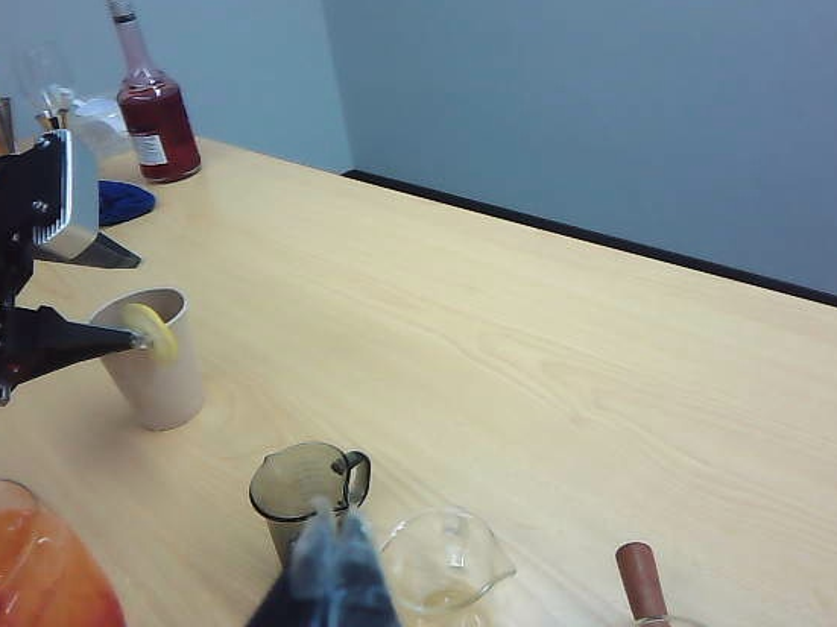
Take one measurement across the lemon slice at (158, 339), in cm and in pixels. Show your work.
True size ≈ 5.4 cm
Edge pixels: (129, 304), (175, 360)
Size in the image = sqrt((175 - 129)^2 + (360 - 304)^2) = 72 px
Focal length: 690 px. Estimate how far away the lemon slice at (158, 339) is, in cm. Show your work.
Depth = focal length * true size / size in the image = 690 * 5.4 / 72 = 51.8 cm
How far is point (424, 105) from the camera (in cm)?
205.5
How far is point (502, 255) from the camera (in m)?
0.715
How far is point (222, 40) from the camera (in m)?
1.888
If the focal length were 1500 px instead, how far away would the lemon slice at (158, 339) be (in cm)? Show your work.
Depth = focal length * true size / size in the image = 1500 * 5.4 / 72 = 112.5 cm
